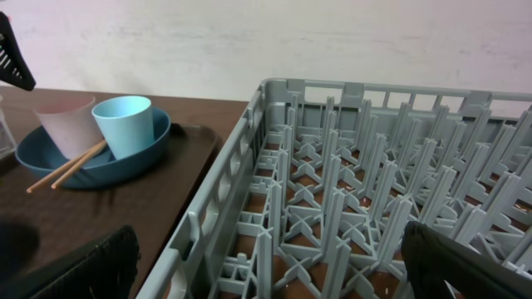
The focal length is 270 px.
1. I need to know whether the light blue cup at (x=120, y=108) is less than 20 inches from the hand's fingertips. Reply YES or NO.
YES
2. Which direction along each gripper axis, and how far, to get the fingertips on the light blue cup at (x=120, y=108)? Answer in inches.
Left: 8.4 inches, then down: 1.6 inches, then forward: 12.4 inches
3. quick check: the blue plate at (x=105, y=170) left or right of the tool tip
Left
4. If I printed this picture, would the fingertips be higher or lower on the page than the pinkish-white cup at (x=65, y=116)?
Lower
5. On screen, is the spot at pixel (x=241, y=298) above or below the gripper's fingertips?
Below
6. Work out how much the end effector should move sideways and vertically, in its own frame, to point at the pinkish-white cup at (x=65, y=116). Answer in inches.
Left: 10.6 inches, then down: 1.6 inches
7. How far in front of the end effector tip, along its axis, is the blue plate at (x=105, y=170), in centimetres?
21.8 centimetres
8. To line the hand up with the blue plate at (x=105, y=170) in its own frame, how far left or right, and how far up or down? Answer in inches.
Left: 7.8 inches, then down: 3.6 inches
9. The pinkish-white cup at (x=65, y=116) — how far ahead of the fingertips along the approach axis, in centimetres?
27.1 centimetres
